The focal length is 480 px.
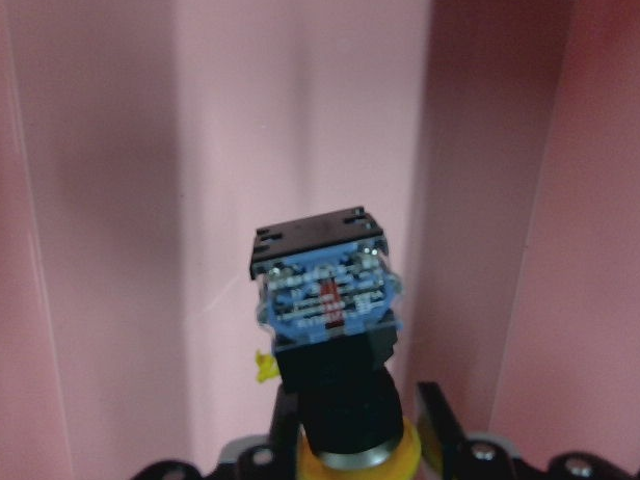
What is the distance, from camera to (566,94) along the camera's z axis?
200 mm

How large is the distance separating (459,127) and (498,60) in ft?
0.096

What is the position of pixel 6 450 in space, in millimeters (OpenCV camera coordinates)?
(-115, 77, 176)

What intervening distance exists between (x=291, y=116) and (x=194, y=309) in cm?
9.1

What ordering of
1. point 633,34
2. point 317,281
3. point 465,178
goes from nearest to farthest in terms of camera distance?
1. point 317,281
2. point 633,34
3. point 465,178

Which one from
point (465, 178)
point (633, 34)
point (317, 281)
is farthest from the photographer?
point (465, 178)

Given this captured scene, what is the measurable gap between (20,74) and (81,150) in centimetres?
3.1

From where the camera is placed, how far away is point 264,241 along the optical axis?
0.125m

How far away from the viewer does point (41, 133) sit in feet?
0.572

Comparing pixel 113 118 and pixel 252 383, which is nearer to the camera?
pixel 113 118

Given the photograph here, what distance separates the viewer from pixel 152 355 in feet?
0.696

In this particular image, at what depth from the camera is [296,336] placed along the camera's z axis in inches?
4.49

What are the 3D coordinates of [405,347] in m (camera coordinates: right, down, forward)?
(0.041, 0.052, 0.232)

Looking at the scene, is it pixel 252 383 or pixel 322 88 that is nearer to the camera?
pixel 322 88

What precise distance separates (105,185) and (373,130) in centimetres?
10.7

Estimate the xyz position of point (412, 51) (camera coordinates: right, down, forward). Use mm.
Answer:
(36, -73, 187)

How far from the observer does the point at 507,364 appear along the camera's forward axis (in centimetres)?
24.2

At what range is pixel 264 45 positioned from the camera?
0.586 feet

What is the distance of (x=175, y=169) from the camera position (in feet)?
0.617

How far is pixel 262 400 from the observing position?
229 millimetres

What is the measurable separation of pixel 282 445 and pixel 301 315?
0.113ft

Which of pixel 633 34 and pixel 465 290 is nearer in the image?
pixel 633 34
